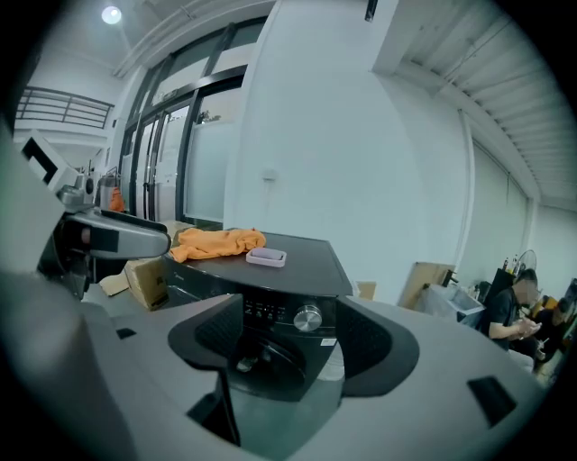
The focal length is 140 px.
the spot at (393,252) depth from viewpoint (centimeters): 95
the spot at (270,212) depth (centimeters): 106
depth at the spot at (377,284) (centimeters): 102
distance camera to the spot at (410,275) (centimeters): 95
the spot at (180,289) distance from lens (centimeters): 35
foreground pick, the spot at (329,144) vs the spot at (238,214): spot at (329,144)
